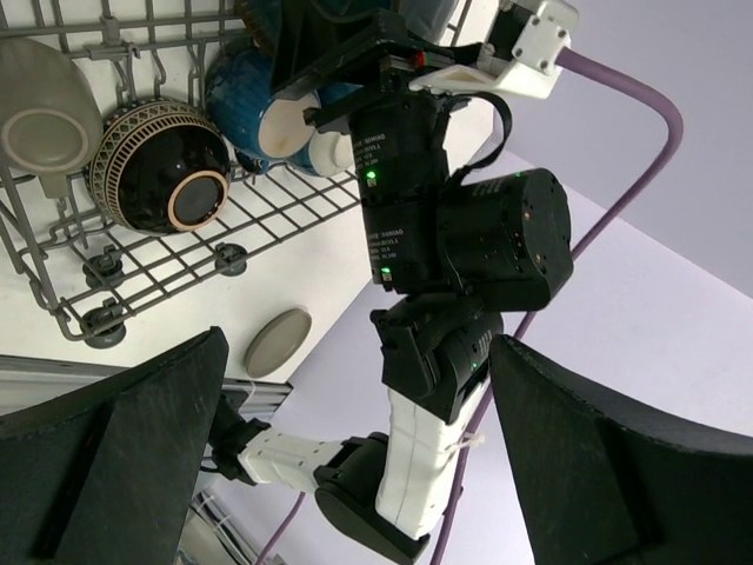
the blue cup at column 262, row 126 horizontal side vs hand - left
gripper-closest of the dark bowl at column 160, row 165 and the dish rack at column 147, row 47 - the dark bowl
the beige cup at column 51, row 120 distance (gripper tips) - 226mm
